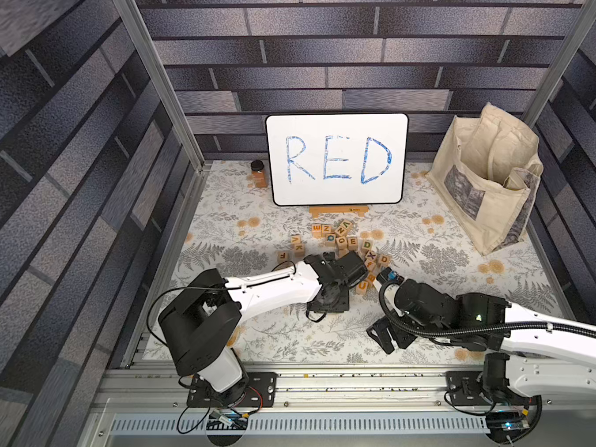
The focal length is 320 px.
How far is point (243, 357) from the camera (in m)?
0.807
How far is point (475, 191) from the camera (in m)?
0.879
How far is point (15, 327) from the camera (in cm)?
55.3
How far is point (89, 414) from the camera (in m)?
0.726
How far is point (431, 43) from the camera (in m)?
0.933
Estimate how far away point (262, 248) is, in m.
1.003
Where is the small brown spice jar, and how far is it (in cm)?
(259, 174), 110.1 cm
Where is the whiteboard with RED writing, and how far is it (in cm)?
(315, 159), 97.9 cm
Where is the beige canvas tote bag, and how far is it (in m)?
(484, 169), 1.054 m
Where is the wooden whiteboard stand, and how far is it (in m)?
(315, 210), 1.058 m
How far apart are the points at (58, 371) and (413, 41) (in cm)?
115.3
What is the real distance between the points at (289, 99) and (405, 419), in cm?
94.8
